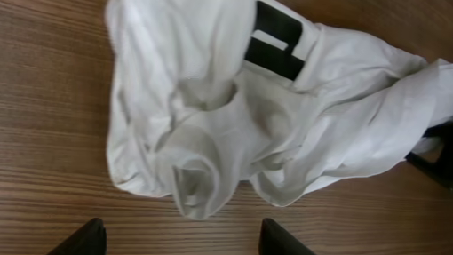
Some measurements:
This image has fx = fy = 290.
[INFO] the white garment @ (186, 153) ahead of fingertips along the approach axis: 13.2 centimeters
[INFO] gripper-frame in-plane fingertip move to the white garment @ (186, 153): right: 0.1 centimeters, then down: 4.8 centimeters
